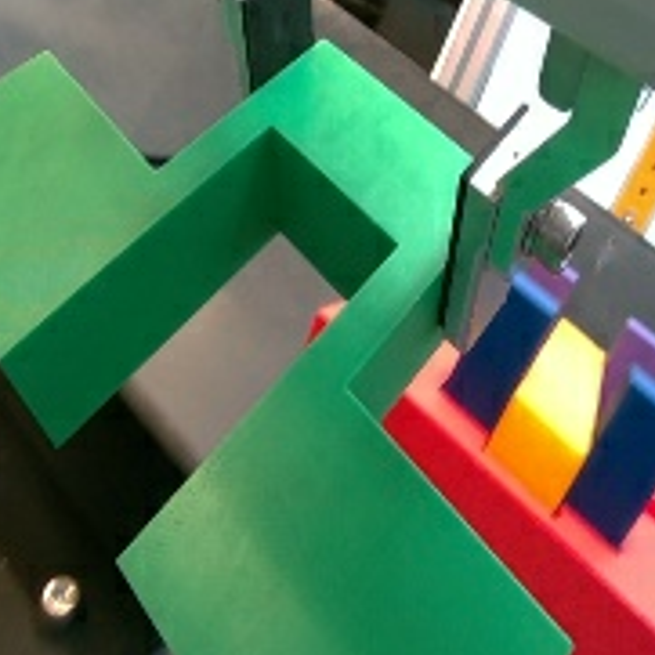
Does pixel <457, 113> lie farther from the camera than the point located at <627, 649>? yes
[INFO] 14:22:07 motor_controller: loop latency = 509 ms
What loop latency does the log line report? The log line reports a loop latency of 509 ms.
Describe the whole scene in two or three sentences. A large green piece with flat faces and a notch in it fills much of the view, with parts of a dark green gripper near the top. On the right, a red base has blue, yellow and purple pieces standing up from it. The surfaces behind are mostly grey and black, and a shiny round metal piece sits at the lower left.
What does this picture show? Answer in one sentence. It shows a close-up of a large green angular piece with a notch cut into it, next to a gripper finger, with a red base holding colorful blocks behind.
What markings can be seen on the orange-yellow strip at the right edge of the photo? Small dark dots
